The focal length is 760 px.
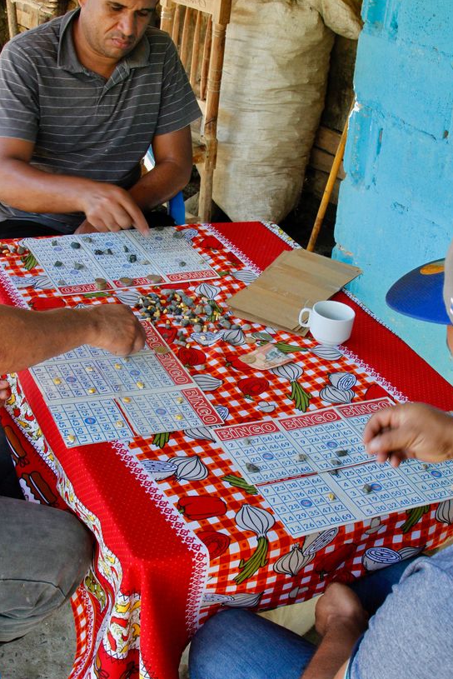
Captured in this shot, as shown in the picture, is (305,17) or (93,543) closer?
(93,543)

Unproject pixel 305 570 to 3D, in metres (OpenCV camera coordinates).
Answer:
(0.15, 0.43, 1.42)

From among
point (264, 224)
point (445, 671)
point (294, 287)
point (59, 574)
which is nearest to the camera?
point (445, 671)

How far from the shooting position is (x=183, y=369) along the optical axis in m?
1.80

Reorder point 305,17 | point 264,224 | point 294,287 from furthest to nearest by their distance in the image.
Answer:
point 305,17 > point 264,224 > point 294,287

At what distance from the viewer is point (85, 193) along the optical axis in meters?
2.51

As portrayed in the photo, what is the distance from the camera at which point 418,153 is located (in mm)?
2758

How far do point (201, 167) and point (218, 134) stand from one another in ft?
0.89

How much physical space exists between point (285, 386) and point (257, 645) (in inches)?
23.1

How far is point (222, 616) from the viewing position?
1.45 m

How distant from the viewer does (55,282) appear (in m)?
2.10

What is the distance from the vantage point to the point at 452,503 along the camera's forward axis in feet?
5.01

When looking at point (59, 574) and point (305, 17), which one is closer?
point (59, 574)

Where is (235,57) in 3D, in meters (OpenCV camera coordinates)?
(0.05, -1.65, 4.44)

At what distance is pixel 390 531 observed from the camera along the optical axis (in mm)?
1472

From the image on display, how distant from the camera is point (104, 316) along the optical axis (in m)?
1.77

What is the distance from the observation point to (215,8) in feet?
13.6

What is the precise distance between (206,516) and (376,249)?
6.35ft

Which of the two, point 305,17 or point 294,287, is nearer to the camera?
point 294,287

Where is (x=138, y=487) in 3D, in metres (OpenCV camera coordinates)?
(-0.16, 0.28, 1.42)

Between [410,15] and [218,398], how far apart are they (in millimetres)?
1732

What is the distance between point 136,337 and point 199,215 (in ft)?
9.89

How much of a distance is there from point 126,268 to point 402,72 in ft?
4.33
